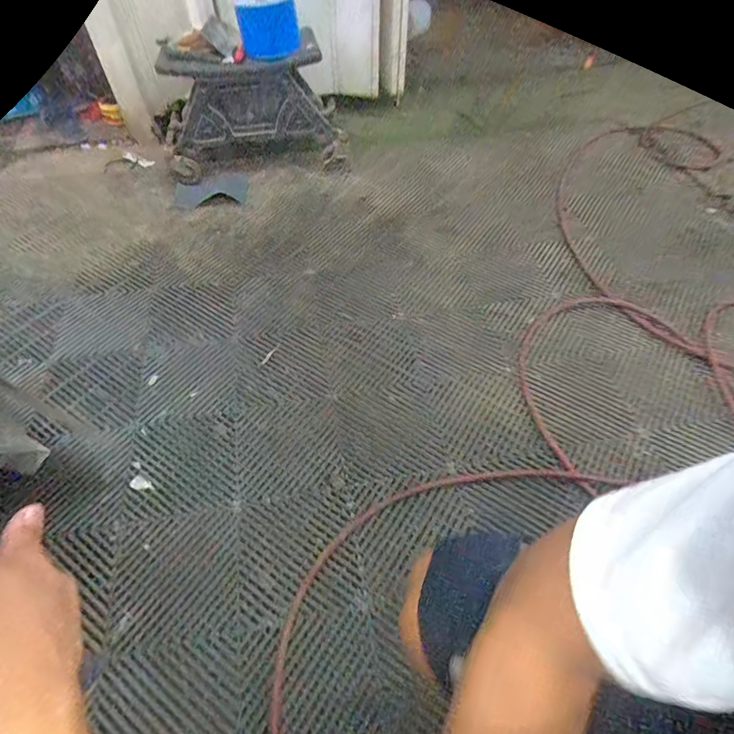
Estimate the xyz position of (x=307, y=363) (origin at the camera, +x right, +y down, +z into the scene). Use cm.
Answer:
(-13.8, -0.8, 104.6)

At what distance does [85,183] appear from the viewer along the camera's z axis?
1461 mm

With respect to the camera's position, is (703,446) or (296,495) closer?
(296,495)

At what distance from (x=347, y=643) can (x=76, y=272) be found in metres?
1.177

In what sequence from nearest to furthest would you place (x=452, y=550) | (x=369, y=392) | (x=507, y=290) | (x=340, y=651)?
(x=340, y=651) → (x=452, y=550) → (x=369, y=392) → (x=507, y=290)

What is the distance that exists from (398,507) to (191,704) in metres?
0.427

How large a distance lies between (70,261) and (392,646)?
1.275 metres

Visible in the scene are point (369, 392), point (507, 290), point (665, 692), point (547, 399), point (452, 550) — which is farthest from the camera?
point (507, 290)

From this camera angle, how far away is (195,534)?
800mm

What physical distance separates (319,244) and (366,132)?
1.364 feet

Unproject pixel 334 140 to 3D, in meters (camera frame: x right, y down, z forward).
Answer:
(-0.107, -0.759, 1.518)

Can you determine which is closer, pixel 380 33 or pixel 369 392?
pixel 369 392

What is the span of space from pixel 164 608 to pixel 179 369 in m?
0.510

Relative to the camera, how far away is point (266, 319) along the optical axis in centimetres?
111.3

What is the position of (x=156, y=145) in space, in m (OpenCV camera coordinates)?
(-0.727, -0.766, 1.563)

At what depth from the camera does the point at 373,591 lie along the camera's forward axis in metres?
0.757

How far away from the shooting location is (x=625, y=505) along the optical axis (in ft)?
0.896

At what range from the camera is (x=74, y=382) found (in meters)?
1.004

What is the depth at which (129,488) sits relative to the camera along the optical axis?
851 mm

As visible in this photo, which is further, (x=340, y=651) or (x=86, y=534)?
(x=86, y=534)

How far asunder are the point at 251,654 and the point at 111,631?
0.742 ft

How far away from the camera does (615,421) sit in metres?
1.087

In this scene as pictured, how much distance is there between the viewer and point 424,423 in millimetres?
971
